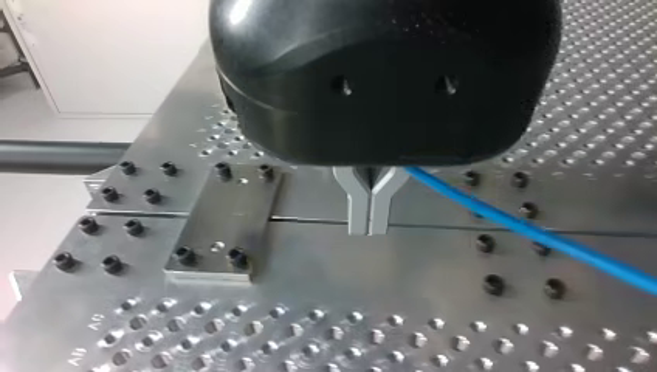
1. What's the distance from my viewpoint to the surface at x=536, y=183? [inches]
That's 12.3 in.
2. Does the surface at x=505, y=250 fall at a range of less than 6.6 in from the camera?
nope
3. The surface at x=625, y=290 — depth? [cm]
It's 24.4 cm away.
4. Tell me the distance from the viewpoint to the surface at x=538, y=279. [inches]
About 9.9 in from the camera.
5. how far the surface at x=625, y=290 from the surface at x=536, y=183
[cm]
That's roughly 9.1 cm.
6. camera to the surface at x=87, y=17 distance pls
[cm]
Its depth is about 145.4 cm.
